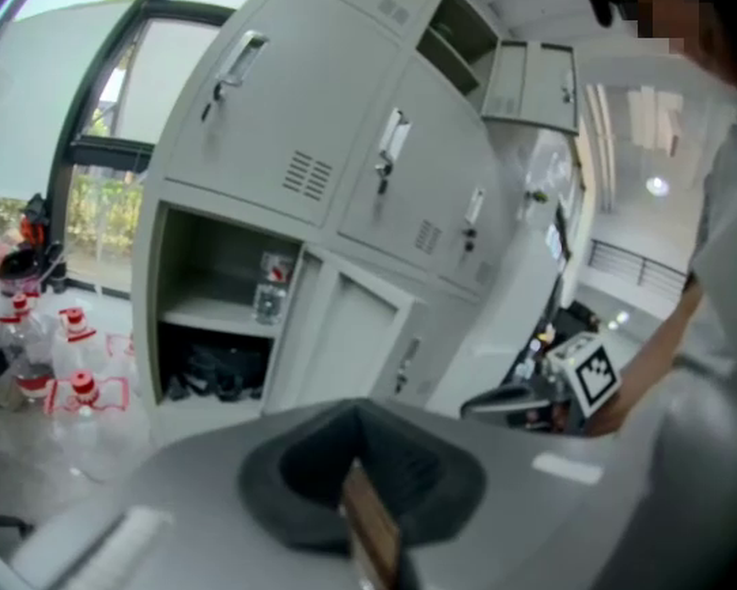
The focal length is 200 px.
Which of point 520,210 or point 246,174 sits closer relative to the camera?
point 246,174

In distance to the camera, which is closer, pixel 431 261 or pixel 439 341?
pixel 431 261

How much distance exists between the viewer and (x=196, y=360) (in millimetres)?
351

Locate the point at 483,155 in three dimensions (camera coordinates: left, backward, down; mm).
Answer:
(-315, -459, -376)

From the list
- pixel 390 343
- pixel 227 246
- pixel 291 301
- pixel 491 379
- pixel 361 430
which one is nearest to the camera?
pixel 361 430

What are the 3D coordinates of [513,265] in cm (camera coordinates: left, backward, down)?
(-52.1, -65.9, -10.6)

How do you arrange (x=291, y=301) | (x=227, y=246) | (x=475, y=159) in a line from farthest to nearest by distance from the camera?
(x=227, y=246) > (x=475, y=159) > (x=291, y=301)

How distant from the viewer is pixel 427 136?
1.197 ft

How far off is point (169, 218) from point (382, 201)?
1.264 ft

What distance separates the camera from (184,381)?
358 mm

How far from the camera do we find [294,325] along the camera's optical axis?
350 millimetres

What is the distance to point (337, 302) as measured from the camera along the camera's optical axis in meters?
0.243

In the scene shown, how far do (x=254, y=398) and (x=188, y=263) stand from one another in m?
0.488

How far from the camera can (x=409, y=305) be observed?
0.484ft

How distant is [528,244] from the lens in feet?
2.066

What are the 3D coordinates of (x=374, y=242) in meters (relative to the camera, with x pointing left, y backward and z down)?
(-0.013, -0.396, -0.103)

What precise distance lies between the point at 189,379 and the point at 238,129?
529 millimetres

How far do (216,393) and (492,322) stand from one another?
863 mm

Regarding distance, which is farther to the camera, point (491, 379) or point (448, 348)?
point (491, 379)

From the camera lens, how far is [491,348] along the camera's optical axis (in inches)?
29.66

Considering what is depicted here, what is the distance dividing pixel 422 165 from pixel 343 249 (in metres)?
0.247

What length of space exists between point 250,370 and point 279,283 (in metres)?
0.226

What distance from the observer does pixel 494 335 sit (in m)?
0.726
